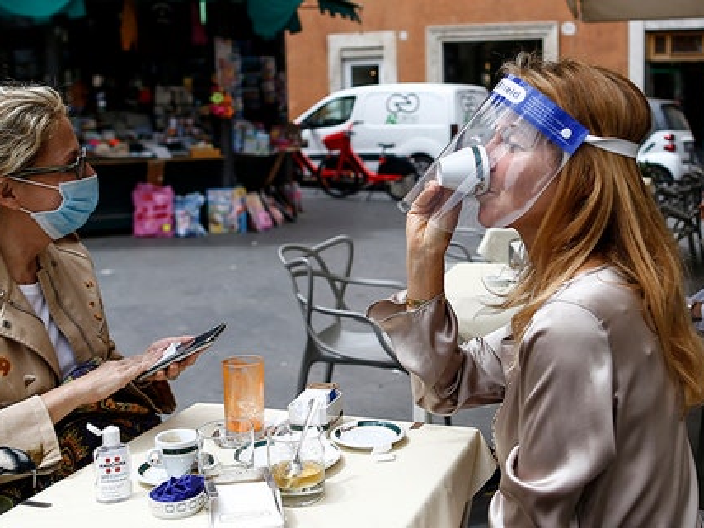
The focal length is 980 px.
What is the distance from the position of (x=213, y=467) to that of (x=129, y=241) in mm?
8295

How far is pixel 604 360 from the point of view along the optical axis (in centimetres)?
143

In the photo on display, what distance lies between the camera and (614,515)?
148 cm

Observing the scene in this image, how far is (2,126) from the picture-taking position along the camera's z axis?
2.18 metres

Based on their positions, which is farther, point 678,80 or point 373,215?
point 678,80

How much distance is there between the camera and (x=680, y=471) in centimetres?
154

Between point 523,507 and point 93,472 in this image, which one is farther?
point 93,472

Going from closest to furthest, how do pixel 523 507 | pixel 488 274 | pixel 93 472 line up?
pixel 523 507 → pixel 93 472 → pixel 488 274

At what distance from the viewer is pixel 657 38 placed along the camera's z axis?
18672mm

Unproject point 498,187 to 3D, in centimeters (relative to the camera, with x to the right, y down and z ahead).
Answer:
(25, -13, 164)

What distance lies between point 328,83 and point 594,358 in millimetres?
19146

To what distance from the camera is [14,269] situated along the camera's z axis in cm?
232

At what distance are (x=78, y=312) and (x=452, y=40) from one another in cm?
1786

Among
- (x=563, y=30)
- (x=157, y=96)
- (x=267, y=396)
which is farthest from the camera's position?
(x=563, y=30)

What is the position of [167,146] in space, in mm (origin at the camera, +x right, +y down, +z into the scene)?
(-1963, -1255, 10496)

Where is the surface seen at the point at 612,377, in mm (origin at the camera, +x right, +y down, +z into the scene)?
(384, 167, 1436)

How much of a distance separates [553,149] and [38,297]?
54.1 inches

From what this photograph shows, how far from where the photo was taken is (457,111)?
14945 millimetres

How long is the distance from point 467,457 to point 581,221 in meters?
0.70

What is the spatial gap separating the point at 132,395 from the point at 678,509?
1351mm

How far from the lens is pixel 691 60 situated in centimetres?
1865

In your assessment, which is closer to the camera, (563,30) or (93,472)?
(93,472)

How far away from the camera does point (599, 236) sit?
1.55 metres
